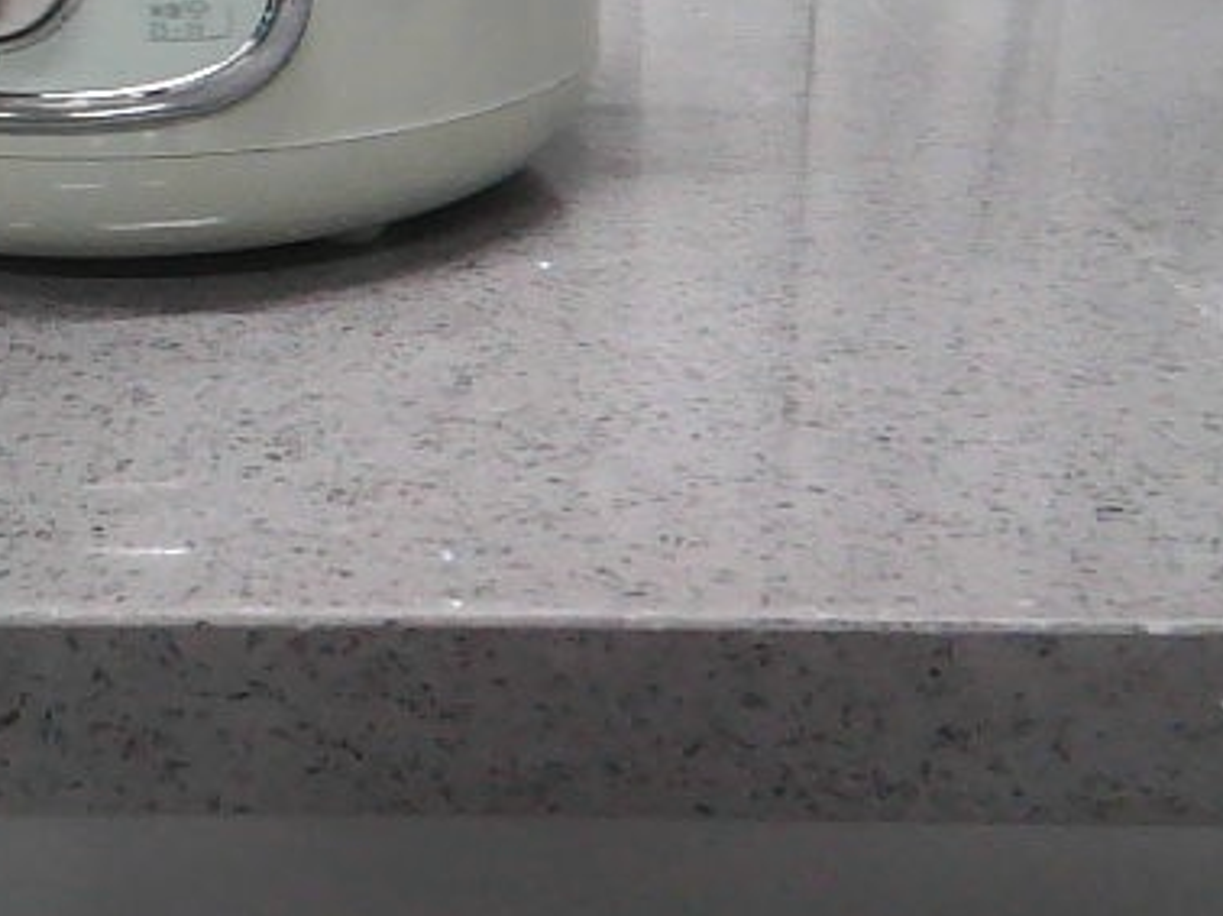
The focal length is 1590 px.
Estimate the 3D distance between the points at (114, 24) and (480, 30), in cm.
8.8
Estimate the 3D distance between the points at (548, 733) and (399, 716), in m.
0.024
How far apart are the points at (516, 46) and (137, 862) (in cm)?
20.3
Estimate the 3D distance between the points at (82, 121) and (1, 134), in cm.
1.8
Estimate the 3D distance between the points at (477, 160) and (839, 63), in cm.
52.3
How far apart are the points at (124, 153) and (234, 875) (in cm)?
15.0
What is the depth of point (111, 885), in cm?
29.6
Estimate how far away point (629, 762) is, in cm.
26.0
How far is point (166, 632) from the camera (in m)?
0.252
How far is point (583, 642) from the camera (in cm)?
25.2
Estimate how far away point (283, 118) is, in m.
0.347
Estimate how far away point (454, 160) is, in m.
0.377
